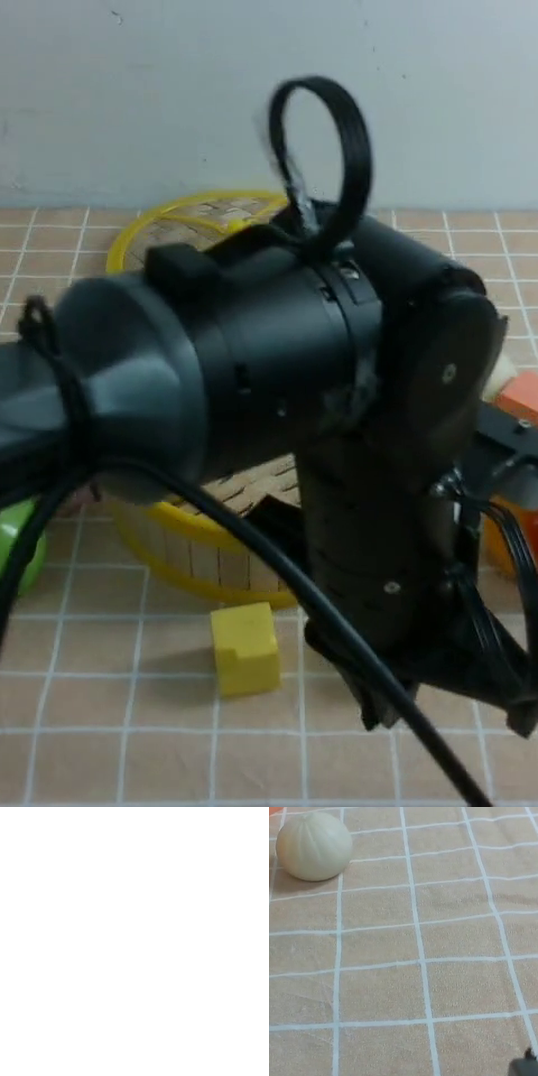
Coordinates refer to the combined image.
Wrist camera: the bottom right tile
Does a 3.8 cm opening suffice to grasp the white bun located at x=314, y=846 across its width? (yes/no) No.
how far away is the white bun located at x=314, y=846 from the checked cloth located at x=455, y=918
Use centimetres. 10.2
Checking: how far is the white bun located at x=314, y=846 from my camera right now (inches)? 14.1
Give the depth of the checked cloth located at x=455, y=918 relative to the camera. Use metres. 0.332
